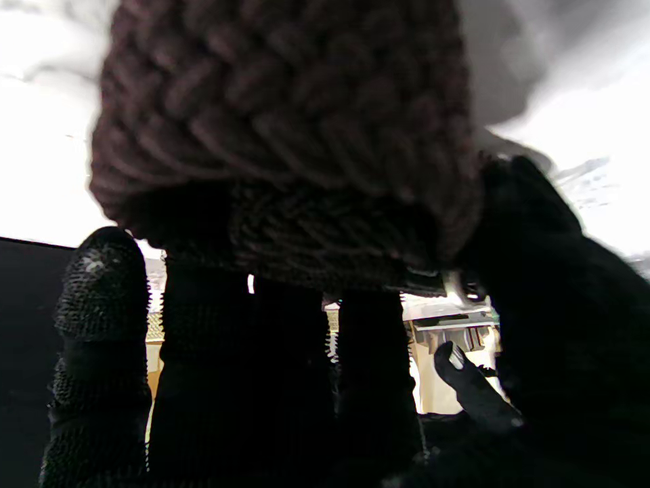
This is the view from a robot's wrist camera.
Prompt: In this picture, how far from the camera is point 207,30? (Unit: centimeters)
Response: 4.8

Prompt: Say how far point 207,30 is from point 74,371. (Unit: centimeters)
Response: 8.2

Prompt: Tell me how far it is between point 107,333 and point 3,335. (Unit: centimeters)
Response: 8.4

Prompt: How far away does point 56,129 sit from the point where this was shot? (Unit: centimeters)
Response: 7.8

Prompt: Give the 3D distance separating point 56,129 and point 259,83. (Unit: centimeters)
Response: 6.0

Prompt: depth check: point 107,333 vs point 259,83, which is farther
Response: point 107,333

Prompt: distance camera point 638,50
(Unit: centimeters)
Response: 8.5

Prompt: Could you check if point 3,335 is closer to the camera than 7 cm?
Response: No

